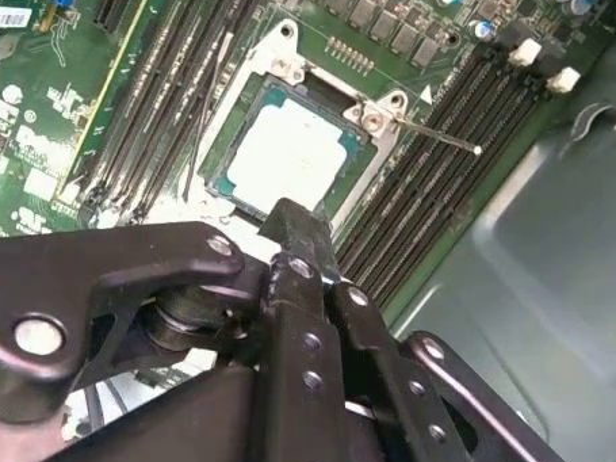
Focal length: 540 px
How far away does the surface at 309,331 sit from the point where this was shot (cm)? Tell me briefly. The surface at 309,331 sits about 9.8 centimeters away.
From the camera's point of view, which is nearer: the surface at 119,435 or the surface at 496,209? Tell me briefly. The surface at 119,435 is nearer the lens.
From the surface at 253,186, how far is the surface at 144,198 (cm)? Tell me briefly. About 5.3 centimeters apart.
